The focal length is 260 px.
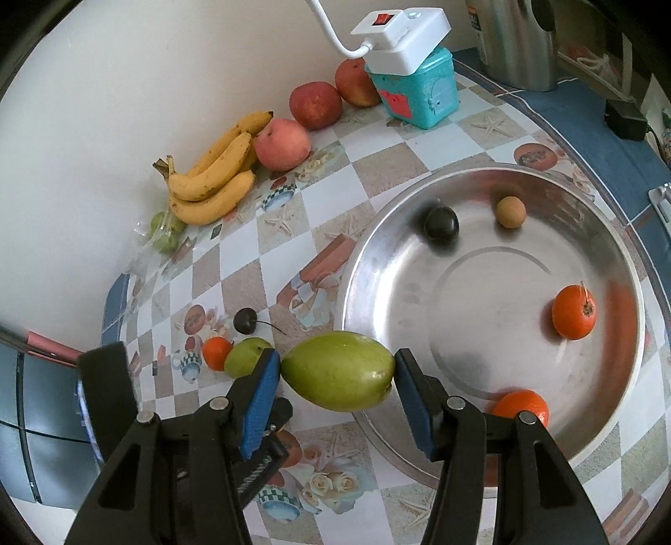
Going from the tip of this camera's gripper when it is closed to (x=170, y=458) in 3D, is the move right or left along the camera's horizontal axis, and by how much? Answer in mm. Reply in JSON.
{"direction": "left", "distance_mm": 55}

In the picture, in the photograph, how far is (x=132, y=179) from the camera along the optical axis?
36.6cm

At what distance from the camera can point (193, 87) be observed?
0.884 ft

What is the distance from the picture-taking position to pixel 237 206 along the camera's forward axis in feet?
1.124

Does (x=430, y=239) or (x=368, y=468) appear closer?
(x=368, y=468)

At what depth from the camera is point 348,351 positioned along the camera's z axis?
0.108 m

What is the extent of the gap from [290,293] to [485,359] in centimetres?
17.9

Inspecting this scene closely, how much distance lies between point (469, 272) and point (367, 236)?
0.274ft

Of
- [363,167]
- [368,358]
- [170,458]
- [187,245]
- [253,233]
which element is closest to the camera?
[170,458]

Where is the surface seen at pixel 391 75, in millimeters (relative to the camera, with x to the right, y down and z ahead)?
(55, -208, 183)

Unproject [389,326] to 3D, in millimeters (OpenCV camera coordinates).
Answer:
(42, 29, 191)

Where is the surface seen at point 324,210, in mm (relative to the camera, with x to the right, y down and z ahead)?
(-10, -81, 259)

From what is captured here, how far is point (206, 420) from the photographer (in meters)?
0.065

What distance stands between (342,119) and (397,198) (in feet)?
0.697

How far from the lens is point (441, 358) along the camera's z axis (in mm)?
168

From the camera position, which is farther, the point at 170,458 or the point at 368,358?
the point at 368,358

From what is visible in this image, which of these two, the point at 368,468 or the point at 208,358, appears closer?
the point at 368,468

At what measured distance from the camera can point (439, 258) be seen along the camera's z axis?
0.191m

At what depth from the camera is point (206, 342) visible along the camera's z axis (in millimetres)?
240

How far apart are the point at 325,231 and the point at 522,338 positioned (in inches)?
7.81

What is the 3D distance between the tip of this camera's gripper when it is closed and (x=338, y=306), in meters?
0.058

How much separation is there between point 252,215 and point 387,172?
17.6cm

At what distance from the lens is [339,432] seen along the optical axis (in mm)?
182

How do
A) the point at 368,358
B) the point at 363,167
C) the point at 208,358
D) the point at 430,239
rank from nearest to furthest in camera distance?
the point at 368,358 < the point at 430,239 < the point at 208,358 < the point at 363,167

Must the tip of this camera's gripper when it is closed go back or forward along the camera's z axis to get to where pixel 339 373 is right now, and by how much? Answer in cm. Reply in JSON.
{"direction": "back", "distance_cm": 2.5}

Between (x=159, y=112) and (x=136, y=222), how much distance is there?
0.276 metres

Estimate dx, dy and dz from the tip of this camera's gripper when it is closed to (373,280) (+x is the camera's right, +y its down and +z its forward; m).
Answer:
(0.028, -0.042, 0.065)
